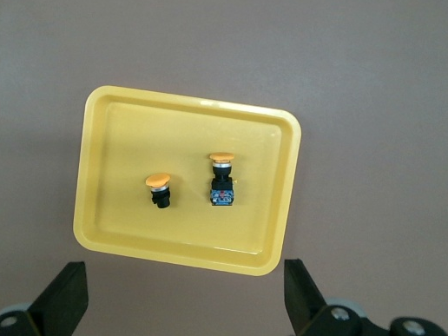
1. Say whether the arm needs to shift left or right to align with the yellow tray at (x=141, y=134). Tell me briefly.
Pretty sure it's left.
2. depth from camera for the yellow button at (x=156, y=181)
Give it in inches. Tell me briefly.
That's 20.5 inches.
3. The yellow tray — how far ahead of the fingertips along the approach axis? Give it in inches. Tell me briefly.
That'd be 15.3 inches.
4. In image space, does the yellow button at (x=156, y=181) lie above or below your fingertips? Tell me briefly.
The yellow button at (x=156, y=181) appears above the fingertips in the photo.
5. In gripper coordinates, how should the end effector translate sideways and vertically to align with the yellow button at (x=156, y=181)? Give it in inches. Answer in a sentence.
The gripper should go 2.6 inches to the left and 1.5 inches down.
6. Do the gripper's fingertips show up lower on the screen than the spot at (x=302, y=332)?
No.
